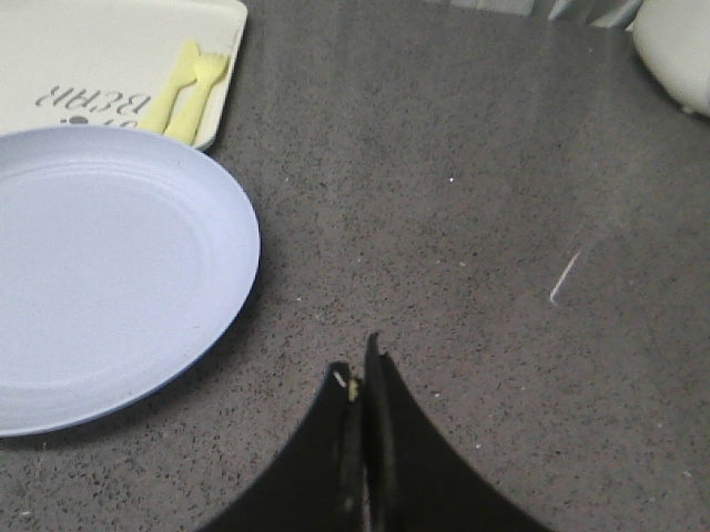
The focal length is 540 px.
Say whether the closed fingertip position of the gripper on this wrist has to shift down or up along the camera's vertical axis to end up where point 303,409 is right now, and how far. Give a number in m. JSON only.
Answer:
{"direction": "down", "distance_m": 0.053}

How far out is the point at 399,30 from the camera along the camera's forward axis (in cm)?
60.5

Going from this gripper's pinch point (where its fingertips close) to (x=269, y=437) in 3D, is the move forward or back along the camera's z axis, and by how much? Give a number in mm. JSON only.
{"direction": "forward", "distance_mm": 169}

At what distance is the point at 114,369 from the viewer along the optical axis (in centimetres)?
29.6

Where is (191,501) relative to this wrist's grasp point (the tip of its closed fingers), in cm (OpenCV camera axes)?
(-7.9, 8.5, 14.4)

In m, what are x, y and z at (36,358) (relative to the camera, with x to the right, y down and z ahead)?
(-0.169, 0.057, 0.296)

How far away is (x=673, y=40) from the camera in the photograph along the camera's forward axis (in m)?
0.547

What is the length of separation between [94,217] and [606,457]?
1.136 feet

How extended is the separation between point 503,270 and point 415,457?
326 millimetres

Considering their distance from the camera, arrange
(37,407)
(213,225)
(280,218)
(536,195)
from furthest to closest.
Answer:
1. (536,195)
2. (280,218)
3. (213,225)
4. (37,407)

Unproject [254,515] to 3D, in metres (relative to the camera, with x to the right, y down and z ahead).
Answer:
(-0.011, 0.031, 0.064)

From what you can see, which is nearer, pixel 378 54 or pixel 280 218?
pixel 280 218

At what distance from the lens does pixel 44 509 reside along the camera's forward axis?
250 millimetres

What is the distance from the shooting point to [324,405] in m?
0.093

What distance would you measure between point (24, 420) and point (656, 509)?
0.319m

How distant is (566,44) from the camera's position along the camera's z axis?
642 millimetres

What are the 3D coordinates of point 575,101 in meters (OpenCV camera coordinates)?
(0.227, -0.154, 0.558)

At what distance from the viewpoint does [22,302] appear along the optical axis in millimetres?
317

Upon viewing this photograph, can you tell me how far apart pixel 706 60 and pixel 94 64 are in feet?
1.829

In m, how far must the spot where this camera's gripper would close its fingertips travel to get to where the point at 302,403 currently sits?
0.193

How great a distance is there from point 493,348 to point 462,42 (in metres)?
0.397

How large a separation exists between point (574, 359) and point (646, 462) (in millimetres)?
68

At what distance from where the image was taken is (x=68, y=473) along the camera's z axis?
0.857ft

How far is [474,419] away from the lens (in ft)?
1.013

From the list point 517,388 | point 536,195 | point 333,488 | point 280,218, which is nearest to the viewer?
point 333,488

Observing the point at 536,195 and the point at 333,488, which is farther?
the point at 536,195

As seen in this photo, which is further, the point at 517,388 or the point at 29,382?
the point at 517,388
